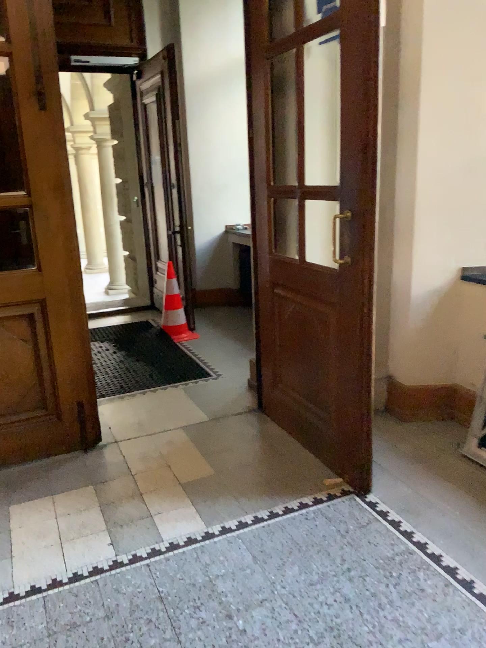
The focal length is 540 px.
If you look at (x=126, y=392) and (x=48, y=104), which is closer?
(x=48, y=104)

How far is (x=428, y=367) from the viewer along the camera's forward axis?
3291 millimetres

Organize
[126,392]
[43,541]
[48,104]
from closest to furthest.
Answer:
[43,541] < [48,104] < [126,392]

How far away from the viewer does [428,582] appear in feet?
6.61

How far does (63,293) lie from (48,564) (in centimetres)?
132

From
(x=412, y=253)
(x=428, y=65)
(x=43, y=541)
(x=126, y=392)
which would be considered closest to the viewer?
(x=43, y=541)

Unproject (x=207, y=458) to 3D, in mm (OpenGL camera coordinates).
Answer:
(-189, -775, -2961)

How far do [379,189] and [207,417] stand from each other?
1.74m

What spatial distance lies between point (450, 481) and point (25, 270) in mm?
2382

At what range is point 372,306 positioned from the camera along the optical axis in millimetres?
3316

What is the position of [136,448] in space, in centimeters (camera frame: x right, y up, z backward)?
(-60, -75, -309)

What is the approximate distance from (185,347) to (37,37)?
9.57 feet

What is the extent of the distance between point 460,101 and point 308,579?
247 centimetres

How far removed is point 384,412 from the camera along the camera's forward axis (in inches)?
133

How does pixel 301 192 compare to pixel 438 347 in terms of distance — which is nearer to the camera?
pixel 301 192

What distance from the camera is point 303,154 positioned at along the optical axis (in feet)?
10.5

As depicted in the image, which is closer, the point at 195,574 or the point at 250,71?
the point at 195,574

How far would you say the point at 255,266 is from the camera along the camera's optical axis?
130 inches

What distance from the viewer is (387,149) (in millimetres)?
2977

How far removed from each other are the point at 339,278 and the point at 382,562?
3.95 feet

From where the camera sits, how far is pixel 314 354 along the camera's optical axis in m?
2.84

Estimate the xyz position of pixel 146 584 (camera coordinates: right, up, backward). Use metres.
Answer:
(-0.36, -1.02, -2.06)

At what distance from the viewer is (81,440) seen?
3090mm
